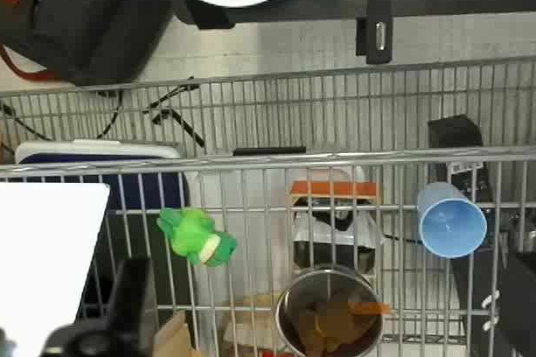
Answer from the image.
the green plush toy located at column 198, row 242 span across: 1.8 in
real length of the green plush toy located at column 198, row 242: 3.1 in
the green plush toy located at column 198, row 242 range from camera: 23.6 in
